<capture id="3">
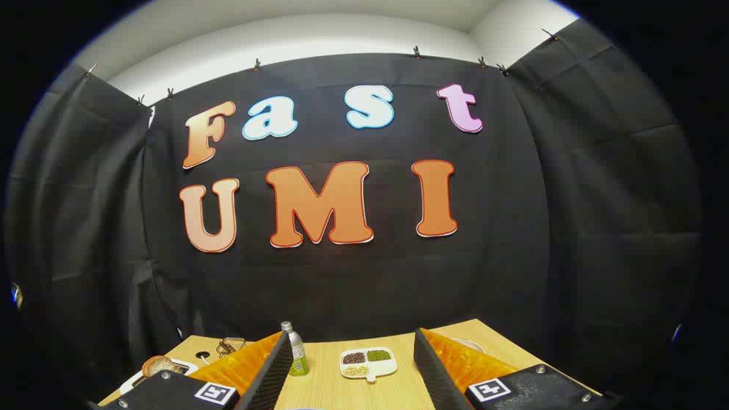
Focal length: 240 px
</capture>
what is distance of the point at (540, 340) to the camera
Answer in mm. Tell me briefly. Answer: Around 731 mm.
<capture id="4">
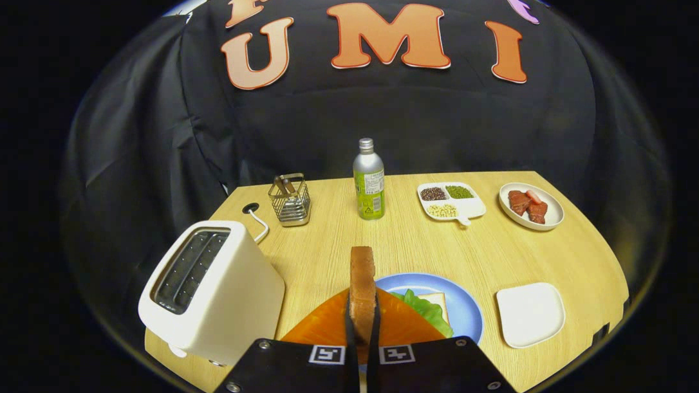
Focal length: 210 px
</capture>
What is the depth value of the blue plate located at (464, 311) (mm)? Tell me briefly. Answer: Looks like 233 mm.
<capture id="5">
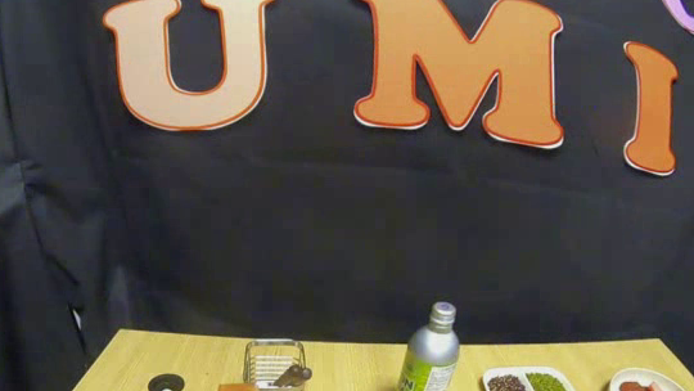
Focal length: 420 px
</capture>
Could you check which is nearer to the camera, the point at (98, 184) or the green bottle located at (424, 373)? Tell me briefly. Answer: The closer one is the green bottle located at (424, 373).
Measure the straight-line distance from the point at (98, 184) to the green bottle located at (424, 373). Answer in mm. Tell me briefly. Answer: About 734 mm apart.
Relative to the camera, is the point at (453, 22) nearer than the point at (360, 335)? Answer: yes
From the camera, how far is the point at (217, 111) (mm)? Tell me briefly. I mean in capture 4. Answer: Its depth is about 708 mm.
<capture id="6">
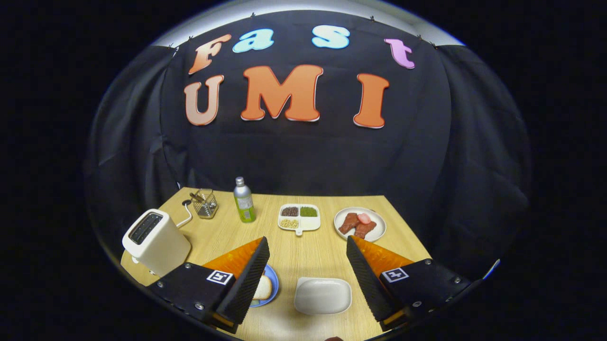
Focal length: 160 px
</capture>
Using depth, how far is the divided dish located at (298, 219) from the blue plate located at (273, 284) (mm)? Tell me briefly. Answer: That's roughly 308 mm.
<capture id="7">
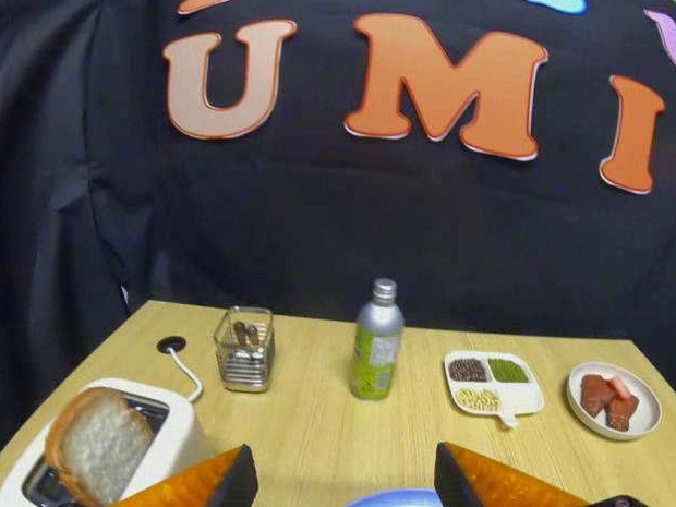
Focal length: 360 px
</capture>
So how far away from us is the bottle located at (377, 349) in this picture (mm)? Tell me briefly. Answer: Maybe 434 mm.
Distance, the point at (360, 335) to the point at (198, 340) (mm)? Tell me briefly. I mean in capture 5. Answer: Around 316 mm.
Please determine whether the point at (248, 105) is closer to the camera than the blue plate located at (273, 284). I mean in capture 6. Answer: no
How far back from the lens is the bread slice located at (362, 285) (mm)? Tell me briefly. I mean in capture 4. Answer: Approximately 112 mm.
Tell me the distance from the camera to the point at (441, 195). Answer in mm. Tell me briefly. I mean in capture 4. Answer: Maybe 516 mm.
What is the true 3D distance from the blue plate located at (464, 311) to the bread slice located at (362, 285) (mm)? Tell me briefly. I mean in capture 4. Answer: About 243 mm.
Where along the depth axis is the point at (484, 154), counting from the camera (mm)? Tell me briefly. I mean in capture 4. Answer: Roughly 634 mm from the viewpoint.
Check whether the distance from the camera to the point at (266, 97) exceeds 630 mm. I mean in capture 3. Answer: yes
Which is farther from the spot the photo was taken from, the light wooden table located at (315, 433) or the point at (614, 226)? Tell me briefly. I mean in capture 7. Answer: It would be the point at (614, 226).
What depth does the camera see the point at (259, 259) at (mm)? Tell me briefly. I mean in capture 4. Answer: 248 mm.
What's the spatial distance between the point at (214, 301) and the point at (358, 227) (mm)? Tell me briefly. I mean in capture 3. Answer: That's roughly 703 mm.
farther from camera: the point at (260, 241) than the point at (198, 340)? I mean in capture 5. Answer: yes
